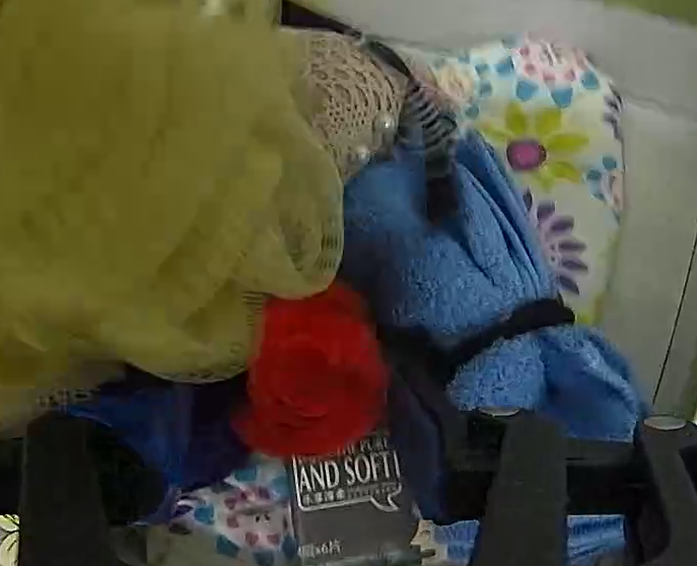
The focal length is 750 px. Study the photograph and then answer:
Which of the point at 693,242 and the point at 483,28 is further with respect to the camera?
the point at 483,28

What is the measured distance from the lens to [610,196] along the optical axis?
23.2cm

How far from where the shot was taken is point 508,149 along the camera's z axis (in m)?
0.236

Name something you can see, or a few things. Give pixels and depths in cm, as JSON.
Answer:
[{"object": "small grey pack", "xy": [352, 504], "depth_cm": 18.7}, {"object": "red fabric flower", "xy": [316, 368], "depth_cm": 13.9}, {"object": "blue towel", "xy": [488, 259], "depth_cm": 19.1}, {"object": "floral cloth", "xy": [551, 128], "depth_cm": 23.6}]

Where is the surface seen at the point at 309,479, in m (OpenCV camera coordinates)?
(-0.009, 0.051, 0.191)

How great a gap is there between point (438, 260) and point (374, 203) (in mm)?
24

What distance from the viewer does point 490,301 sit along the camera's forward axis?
0.186 metres

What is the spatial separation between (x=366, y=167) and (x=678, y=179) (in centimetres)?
10.9

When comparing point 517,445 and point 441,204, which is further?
point 441,204

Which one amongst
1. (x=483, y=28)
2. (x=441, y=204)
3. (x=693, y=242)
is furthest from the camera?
(x=483, y=28)

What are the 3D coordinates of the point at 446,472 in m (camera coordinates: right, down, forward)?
(0.013, 0.024, 0.094)

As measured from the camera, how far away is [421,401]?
110 mm

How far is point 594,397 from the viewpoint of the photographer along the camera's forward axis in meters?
0.167

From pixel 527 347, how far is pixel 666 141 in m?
0.113

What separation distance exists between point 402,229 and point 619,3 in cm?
10.5

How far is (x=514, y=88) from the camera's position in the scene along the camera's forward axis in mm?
241

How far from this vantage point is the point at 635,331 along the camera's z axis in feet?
0.703

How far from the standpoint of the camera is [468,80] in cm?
24.5
